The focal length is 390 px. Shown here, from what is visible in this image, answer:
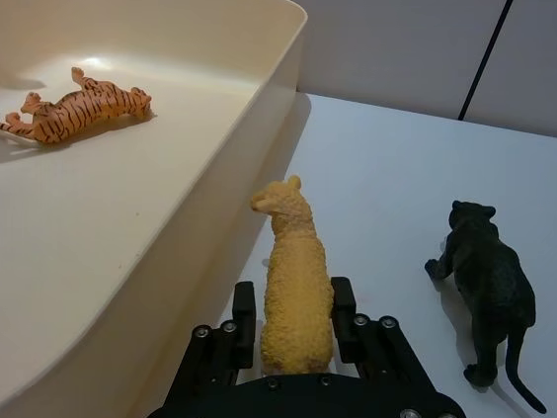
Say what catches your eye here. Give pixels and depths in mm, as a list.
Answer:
- yellow toy [293,251]: 168 mm

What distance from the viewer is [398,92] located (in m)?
0.363

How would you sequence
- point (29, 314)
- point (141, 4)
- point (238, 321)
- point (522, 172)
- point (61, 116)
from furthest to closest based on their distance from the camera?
point (141, 4) → point (522, 172) → point (61, 116) → point (29, 314) → point (238, 321)

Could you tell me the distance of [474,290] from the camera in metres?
0.167

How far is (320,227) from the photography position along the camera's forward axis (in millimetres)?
252

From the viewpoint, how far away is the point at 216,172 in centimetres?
17.5

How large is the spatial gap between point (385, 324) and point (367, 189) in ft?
0.493

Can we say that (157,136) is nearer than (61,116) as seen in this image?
No

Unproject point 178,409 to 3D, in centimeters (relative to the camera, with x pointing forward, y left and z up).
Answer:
(10.4, 2.7, -5.4)

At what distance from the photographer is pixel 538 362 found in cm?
19.3

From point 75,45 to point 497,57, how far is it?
0.383 metres

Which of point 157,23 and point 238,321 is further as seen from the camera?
point 157,23

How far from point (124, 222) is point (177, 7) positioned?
208 millimetres

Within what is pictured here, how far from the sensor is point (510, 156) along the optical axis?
32.3 cm

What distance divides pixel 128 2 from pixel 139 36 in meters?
0.029

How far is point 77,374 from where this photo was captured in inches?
4.26

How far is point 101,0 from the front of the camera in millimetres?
350

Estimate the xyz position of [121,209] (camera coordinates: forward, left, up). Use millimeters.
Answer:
(254, 102, 0)
